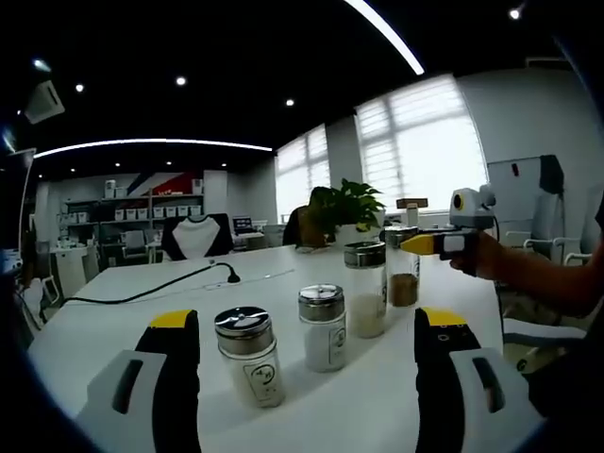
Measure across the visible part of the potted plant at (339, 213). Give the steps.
Physical size ≈ 35.6 cm
Edge pixels: (313, 222), (378, 201)
Size in pixels = √((378 - 313)² + (222 - 201)²) = 68 px
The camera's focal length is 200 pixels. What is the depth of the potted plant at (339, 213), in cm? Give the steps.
Depth = focal length · physical size / size in pixels = 200 · 35.6 / 68 = 104.7 cm
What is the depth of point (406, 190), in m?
2.31
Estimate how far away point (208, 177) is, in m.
4.73
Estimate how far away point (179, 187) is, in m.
4.25
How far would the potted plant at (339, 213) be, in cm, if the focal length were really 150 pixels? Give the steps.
Depth = focal length · physical size / size in pixels = 150 · 35.6 / 68 = 78.5 cm
